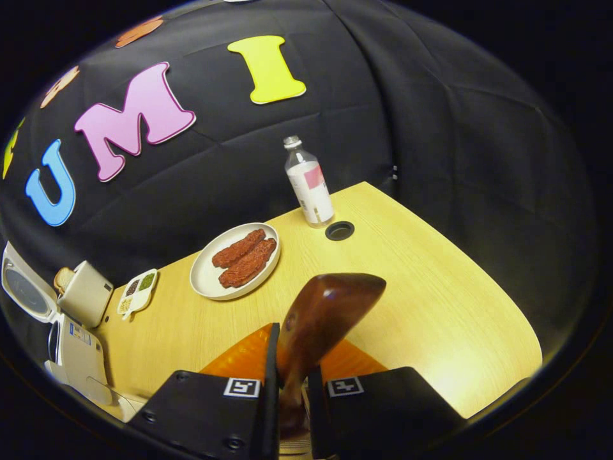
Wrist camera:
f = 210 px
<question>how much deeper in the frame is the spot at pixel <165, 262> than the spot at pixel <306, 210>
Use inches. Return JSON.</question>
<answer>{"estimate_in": 6.8}</answer>
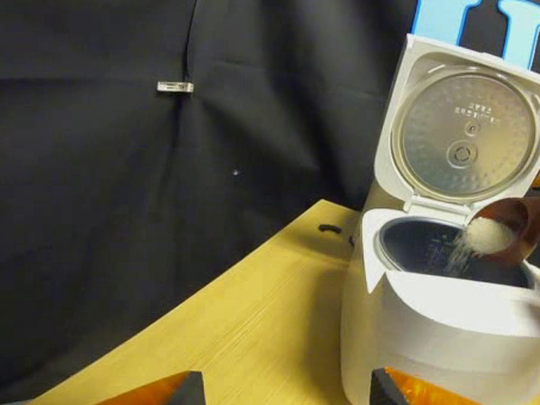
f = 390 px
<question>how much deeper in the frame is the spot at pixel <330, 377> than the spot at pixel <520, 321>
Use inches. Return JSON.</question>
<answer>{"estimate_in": 5.5}</answer>
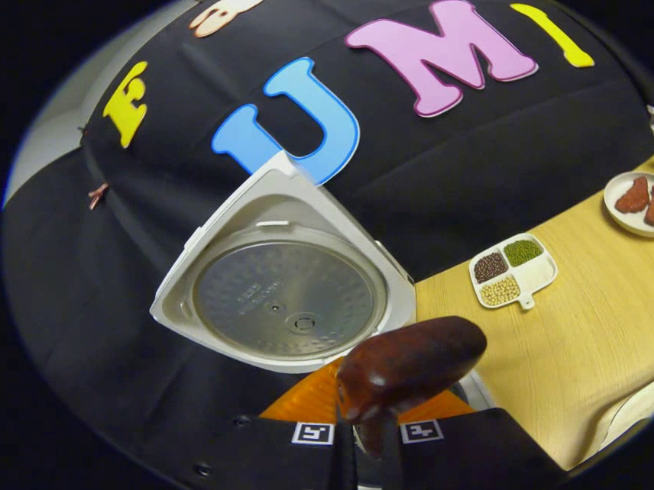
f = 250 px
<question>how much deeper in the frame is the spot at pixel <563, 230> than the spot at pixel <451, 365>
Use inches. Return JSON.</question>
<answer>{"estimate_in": 9.7}</answer>
